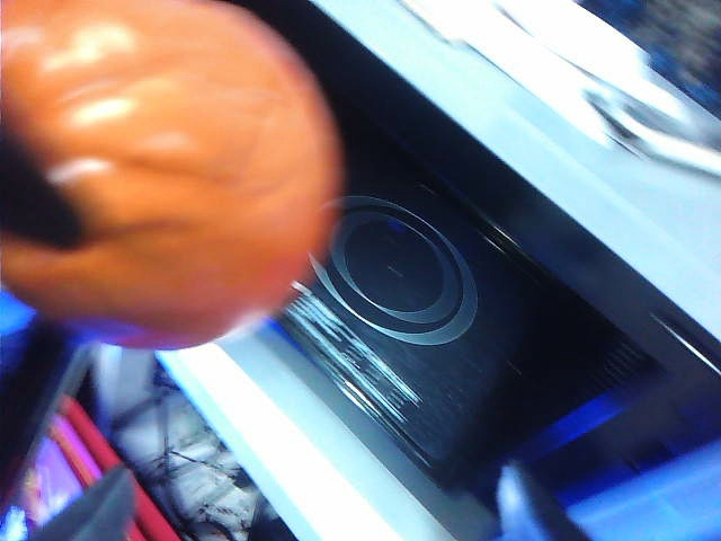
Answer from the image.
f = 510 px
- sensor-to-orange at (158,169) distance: 81 mm.
